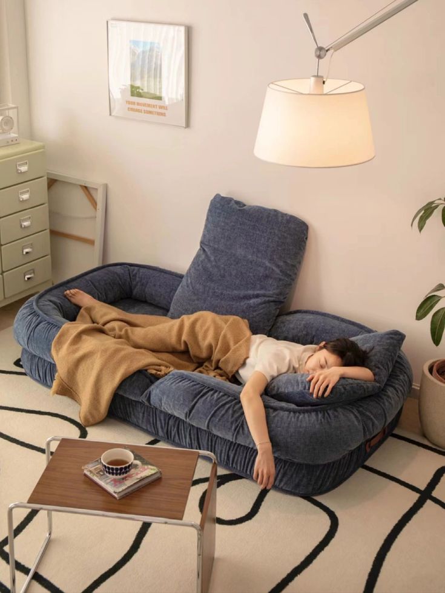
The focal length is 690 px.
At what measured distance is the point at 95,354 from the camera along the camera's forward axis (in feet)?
9.45

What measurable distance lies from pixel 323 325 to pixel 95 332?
3.37ft

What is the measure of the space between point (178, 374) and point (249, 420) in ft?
1.34

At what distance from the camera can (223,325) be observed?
3.03 metres

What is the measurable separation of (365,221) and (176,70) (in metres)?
1.18

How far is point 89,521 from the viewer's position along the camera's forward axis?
94.1 inches

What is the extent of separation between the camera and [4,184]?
3.55m

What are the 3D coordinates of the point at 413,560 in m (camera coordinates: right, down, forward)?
(0.64, 0.88, 2.30)

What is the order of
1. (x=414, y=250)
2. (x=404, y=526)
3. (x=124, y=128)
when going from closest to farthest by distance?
(x=404, y=526) → (x=414, y=250) → (x=124, y=128)

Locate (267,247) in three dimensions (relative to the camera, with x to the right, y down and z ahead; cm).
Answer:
(21, -23, 325)

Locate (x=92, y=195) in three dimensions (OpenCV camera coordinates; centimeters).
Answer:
(-74, -57, 392)

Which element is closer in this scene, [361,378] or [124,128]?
[361,378]

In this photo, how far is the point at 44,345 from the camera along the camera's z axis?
302 centimetres

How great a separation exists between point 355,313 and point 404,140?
0.83 metres

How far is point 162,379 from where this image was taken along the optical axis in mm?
2785

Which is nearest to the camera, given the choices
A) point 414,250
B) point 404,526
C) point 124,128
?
point 404,526

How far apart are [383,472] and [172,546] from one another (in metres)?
0.92

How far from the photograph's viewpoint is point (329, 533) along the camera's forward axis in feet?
7.87

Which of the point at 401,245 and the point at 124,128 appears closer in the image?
the point at 401,245

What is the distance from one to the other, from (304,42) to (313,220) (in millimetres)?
789

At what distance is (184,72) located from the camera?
3.32 metres

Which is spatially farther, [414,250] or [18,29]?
[18,29]

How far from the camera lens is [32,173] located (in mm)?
3705
